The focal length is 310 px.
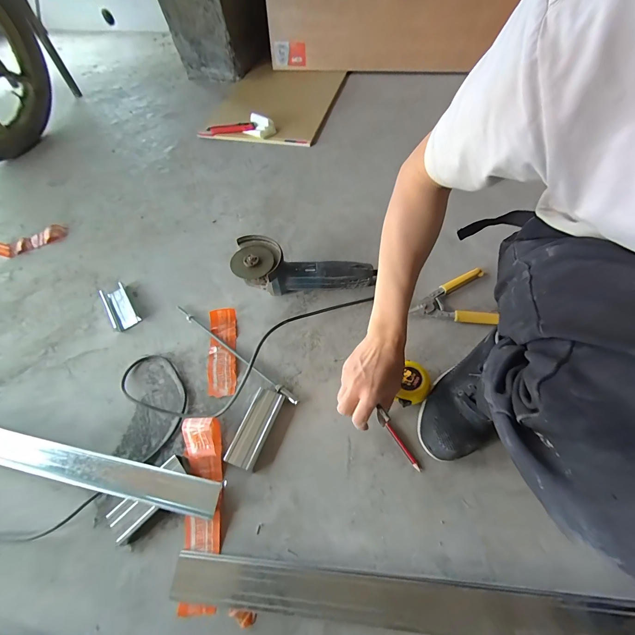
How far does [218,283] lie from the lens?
2.290 feet

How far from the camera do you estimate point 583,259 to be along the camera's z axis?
0.847 feet

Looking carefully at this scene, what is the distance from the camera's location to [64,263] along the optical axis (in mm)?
741

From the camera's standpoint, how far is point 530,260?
335mm

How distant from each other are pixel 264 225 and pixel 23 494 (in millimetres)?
674

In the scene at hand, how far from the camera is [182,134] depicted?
101.5 cm

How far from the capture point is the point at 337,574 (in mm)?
411

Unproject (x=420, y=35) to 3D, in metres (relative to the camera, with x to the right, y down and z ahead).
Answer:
(0.345, -0.942, 1.040)

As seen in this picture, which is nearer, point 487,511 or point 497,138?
point 497,138

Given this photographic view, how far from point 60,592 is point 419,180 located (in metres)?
0.742

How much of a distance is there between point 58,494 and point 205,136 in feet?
3.234

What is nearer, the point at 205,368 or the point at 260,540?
the point at 260,540

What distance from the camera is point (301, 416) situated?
1.745ft

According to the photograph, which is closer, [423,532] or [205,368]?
[423,532]

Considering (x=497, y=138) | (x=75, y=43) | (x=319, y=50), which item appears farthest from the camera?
(x=75, y=43)

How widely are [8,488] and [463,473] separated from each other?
73.2 centimetres

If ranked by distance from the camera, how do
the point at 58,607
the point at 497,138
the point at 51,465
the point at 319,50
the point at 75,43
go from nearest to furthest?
the point at 497,138 → the point at 58,607 → the point at 51,465 → the point at 319,50 → the point at 75,43

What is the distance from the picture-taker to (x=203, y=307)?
67.0 centimetres

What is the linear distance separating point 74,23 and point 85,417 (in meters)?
1.926

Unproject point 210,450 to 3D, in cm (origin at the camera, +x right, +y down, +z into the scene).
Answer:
(-17.0, 21.0, 49.3)

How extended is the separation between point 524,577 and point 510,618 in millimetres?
50

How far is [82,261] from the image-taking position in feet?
2.431

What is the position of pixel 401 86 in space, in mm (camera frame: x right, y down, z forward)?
(284, -777, 1049)
